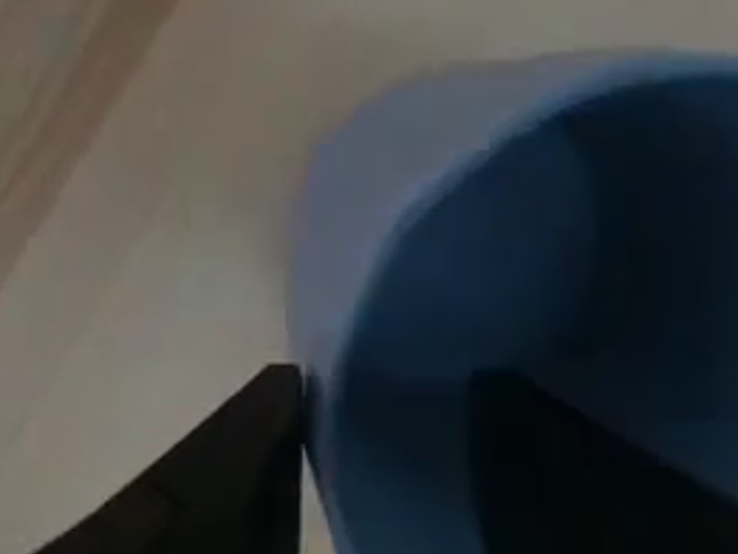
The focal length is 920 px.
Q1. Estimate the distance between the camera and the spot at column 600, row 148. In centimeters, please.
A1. 17.9 cm

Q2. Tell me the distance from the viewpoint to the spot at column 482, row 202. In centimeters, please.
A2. 18.3 cm

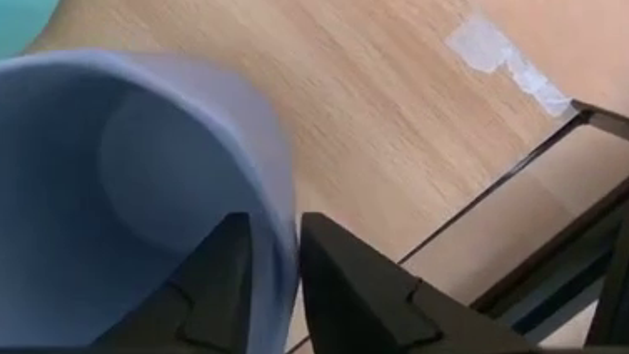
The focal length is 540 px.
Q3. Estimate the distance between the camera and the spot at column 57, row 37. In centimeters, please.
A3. 18.4 cm

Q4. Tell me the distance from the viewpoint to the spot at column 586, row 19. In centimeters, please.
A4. 22.0 cm

